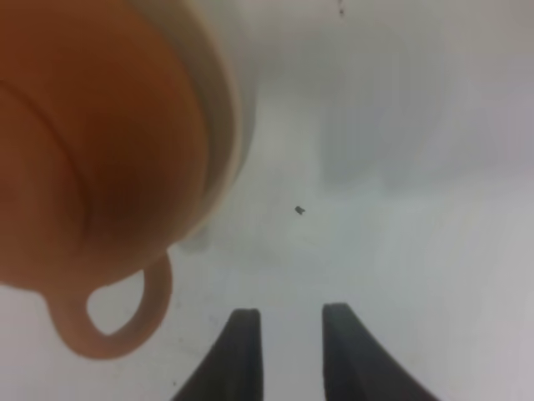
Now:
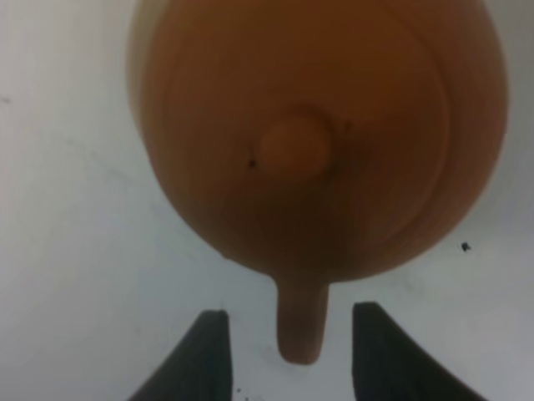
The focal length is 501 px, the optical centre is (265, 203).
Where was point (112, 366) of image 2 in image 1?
[63, 378]
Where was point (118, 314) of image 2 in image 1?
[48, 335]
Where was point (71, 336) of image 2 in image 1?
[24, 360]
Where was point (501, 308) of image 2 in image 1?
[349, 256]
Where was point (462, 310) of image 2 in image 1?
[316, 266]
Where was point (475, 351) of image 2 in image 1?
[344, 301]
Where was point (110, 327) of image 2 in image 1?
[48, 347]
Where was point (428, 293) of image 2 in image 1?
[280, 259]
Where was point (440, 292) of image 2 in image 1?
[290, 255]
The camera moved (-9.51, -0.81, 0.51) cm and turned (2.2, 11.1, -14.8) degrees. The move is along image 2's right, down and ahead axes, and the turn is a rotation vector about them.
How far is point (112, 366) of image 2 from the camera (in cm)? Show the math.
In image 1: (63, 378)
Lens distortion: small
Without the rotation = (63, 378) rotated by (-2.2, -11.1, 14.8) degrees = (-112, 343)
Disparity in x = -112 - 112 = -224 px
Pixels from centre = -112 - 265 = -377 px
Depth = (focal length * move right - pixels from centre * move ahead) / disparity = (501 * (-9.51) - (-377) * 0.51) / (-224) = (-4764.51 - (-192.27)) / (-224) = -4572.24 / (-224) = 20.4 cm
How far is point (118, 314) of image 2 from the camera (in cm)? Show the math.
In image 1: (48, 335)
Lens distortion: small
Without the rotation = (48, 335) rotated by (-2.2, -11.1, 14.8) degrees = (-116, 291)
Disparity in x = -116 - 118 = -234 px
Pixels from centre = -116 - 265 = -381 px
Depth = (focal length * move right - pixels from centre * move ahead) / disparity = (501 * (-9.51) - (-381) * 0.51) / (-234) = (-4764.51 - (-194.31)) / (-234) = -4570.2 / (-234) = 19.5 cm
